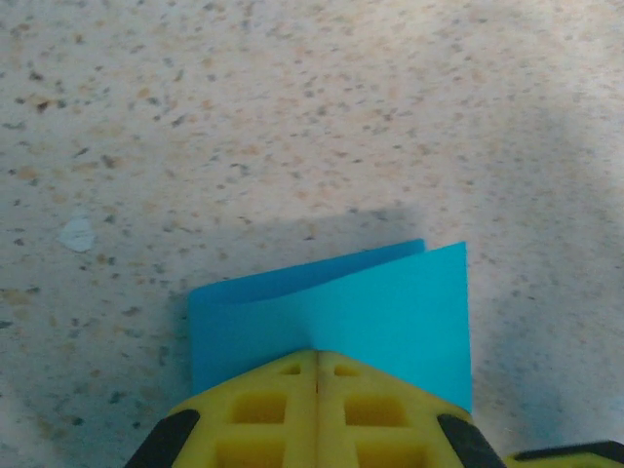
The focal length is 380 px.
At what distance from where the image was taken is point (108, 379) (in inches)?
3.59

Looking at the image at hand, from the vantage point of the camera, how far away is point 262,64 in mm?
121

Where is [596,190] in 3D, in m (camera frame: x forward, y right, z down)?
(0.215, 0.162, -0.024)

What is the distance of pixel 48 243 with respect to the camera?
8.9 cm

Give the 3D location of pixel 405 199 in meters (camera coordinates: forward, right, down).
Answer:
(0.144, 0.035, -0.013)

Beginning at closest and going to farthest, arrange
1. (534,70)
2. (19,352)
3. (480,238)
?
(19,352), (480,238), (534,70)

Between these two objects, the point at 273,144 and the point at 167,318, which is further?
the point at 273,144

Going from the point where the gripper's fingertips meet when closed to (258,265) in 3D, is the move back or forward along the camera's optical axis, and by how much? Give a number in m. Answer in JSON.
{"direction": "forward", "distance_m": 0.020}

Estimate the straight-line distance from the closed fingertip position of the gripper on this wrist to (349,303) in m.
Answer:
0.019

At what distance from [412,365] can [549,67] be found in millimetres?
190

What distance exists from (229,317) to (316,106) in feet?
0.257

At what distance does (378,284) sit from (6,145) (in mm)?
96

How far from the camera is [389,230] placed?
0.453ft

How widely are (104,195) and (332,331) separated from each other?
0.067m

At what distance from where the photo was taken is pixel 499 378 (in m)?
0.158

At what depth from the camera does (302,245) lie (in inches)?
4.74

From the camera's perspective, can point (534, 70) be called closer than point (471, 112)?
No

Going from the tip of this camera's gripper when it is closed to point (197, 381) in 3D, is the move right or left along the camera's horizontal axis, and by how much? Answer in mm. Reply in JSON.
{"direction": "left", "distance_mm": 30}

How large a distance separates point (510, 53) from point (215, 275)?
18.3 centimetres

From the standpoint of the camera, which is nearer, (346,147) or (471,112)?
(346,147)

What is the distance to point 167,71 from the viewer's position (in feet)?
0.349

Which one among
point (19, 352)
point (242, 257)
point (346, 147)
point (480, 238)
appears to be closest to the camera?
point (19, 352)

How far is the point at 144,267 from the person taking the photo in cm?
9.8

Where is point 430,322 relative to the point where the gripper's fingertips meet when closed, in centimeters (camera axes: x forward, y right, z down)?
(1.9, 3.4, -0.8)

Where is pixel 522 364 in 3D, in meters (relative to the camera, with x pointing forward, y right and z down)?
(0.166, 0.093, 0.058)

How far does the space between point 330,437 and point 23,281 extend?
0.077 m

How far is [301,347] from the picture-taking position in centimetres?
9.0
